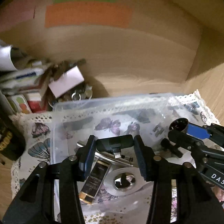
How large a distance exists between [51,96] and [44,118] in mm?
49

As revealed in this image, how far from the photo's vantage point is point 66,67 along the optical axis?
184 millimetres

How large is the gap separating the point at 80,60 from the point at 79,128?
0.539 ft

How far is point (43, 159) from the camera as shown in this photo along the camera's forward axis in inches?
5.80

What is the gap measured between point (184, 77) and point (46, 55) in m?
0.50

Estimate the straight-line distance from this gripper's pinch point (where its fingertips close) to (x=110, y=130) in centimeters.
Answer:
9.2

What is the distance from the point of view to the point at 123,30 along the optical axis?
0.666ft

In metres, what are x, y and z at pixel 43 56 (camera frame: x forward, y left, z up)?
(0.193, 0.167, 0.134)

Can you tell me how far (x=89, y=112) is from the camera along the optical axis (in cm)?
23.4

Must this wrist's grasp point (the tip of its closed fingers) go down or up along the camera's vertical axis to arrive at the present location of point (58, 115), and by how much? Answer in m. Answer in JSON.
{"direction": "up", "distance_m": 0.028}

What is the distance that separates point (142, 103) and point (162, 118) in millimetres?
71

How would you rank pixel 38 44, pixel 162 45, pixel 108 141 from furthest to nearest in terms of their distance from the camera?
pixel 162 45
pixel 38 44
pixel 108 141

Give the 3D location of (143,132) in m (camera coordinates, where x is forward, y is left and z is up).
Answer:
(0.230, -0.070, -0.045)

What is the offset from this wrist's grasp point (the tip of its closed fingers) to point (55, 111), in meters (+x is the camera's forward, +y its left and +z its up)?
(0.016, 0.091, 0.036)

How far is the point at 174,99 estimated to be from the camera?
327mm

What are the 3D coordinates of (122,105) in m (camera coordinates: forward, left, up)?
(0.275, -0.029, 0.017)

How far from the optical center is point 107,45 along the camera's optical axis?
0.742 ft

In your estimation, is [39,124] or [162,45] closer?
[39,124]

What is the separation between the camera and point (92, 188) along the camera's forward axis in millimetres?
126

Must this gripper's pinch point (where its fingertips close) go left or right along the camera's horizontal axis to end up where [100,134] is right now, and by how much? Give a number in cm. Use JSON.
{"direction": "left", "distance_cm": 2.7}

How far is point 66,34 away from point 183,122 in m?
0.30

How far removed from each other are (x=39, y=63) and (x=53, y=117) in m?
0.13

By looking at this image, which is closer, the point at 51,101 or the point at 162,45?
the point at 51,101

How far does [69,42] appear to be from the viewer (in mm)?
193

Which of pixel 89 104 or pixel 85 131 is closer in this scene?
pixel 89 104

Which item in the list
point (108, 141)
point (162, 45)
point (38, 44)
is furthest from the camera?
point (162, 45)

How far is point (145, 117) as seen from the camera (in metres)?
0.26
